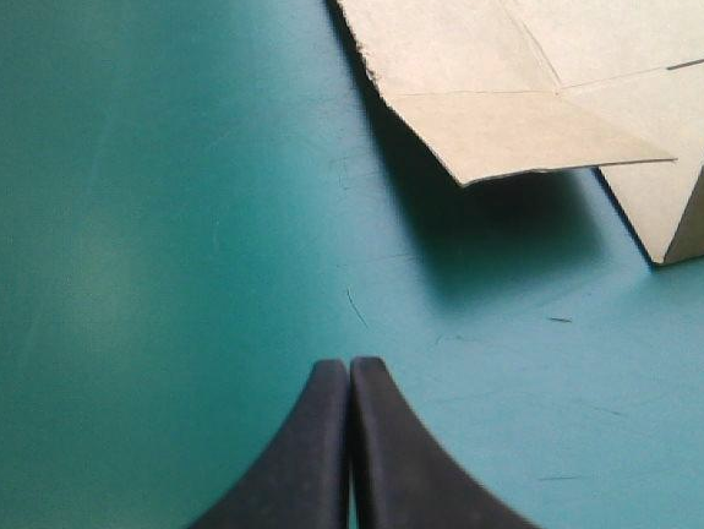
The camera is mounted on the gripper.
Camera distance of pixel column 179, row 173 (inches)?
12.3 in
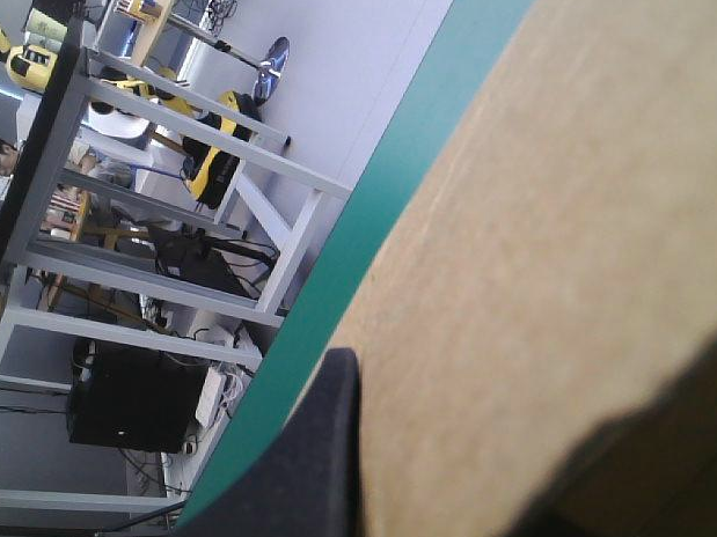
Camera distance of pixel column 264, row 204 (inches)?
110.4 in
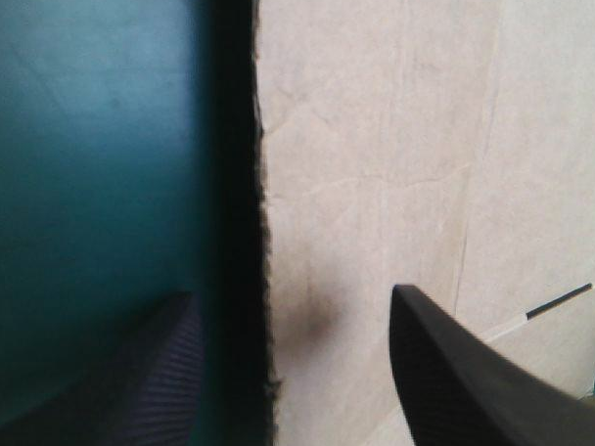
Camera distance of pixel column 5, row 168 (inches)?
3.6 in
